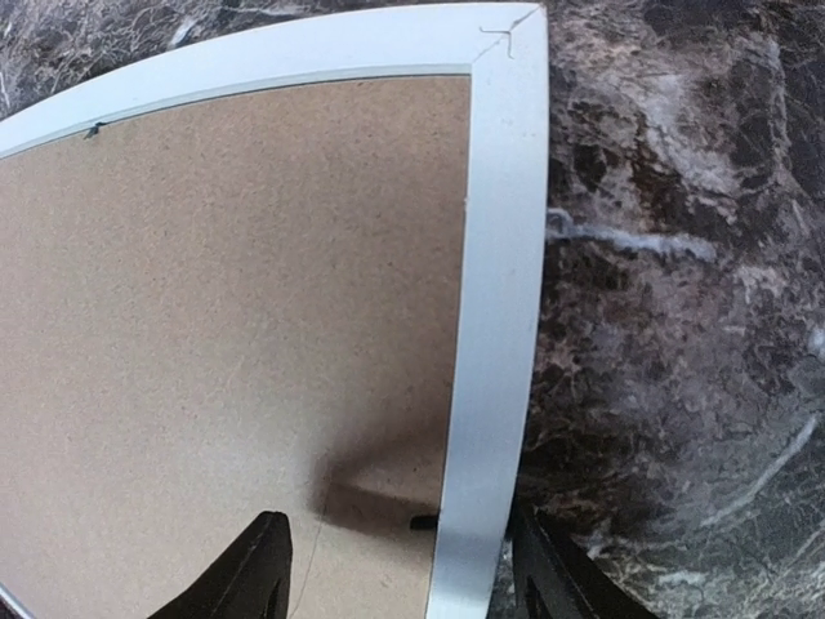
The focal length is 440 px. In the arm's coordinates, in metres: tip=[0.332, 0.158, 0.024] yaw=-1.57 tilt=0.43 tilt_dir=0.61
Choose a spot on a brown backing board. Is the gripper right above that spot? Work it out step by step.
Brown backing board: at (230, 271)
Spot straight below the gripper: (408, 522)
Error right in the picture: about -0.045 m
Error up in the picture: about 0.060 m
Picture right, in the arm's axes = (cos(yaw), sin(yaw)) = (cos(-1.57), sin(-1.57)) = (0.001, -1.000)
Picture up, in the arm's axes = (-sin(yaw), cos(yaw)) = (1.000, 0.001)
Move = error right * picture right + error up * picture up = -0.045 * (0.001, -1.000) + 0.060 * (1.000, 0.001) = (0.060, 0.045) m
Target = tip + move = (0.332, 0.158) + (0.060, 0.045) = (0.392, 0.203) m
Length of the move = sqrt(0.060^2 + 0.045^2) = 0.075 m
Lined up (within 0.02 m)? 0.075 >= 0.02, so no
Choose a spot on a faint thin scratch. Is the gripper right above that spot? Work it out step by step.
Faint thin scratch: at (771, 470)
Spot straight below the gripper: (408, 522)
Error right in the picture: about 0.095 m
Error up in the picture: about 0.011 m
Picture right, in the arm's axes = (cos(yaw), sin(yaw)) = (cos(-1.57), sin(-1.57)) = (0.001, -1.000)
Picture up, in the arm's axes = (-sin(yaw), cos(yaw)) = (1.000, 0.001)
Move = error right * picture right + error up * picture up = 0.095 * (0.001, -1.000) + 0.011 * (1.000, 0.001) = (0.011, -0.095) m
Target = tip + move = (0.332, 0.158) + (0.011, -0.095) = (0.343, 0.063) m
Length of the move = sqrt(0.011^2 + (-0.095)^2) = 0.096 m
Lined up (within 0.02 m)? 0.096 >= 0.02, so no
